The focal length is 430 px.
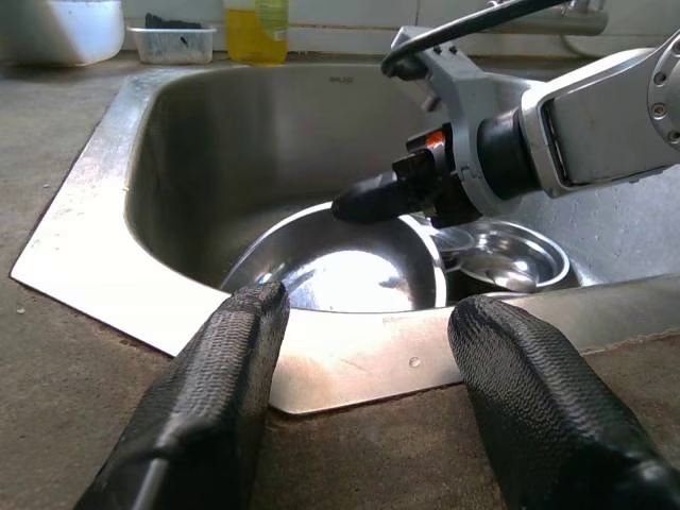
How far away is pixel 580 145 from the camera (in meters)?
0.194

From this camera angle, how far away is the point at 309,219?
1.056ft

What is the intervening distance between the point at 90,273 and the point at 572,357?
0.428 ft

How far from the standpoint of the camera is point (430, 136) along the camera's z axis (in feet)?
0.805

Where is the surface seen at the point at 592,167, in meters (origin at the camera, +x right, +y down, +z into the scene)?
(0.113, -0.039, 0.195)

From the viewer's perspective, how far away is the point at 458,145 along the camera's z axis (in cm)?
22.5

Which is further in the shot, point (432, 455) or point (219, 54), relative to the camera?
point (219, 54)

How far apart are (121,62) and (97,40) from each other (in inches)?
1.43

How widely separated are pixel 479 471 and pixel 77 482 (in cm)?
7.6

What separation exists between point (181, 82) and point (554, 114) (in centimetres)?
34.0

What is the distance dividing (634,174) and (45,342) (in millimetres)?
225

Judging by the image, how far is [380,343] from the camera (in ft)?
0.366

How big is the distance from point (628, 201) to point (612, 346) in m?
0.375

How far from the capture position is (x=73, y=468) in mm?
81

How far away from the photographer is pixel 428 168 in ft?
0.795

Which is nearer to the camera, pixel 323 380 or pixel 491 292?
pixel 323 380

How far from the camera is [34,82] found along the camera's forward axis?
14.03 inches

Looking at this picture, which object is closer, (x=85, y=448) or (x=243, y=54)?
(x=85, y=448)

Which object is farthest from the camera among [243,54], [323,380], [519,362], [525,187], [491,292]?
[243,54]

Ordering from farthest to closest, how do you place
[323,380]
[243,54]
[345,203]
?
[243,54]
[345,203]
[323,380]

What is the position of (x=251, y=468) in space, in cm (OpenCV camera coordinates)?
(-1.7, 3.9, 7.7)

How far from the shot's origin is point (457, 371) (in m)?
0.106

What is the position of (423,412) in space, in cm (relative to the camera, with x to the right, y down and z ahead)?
(1.8, 3.6, 9.6)
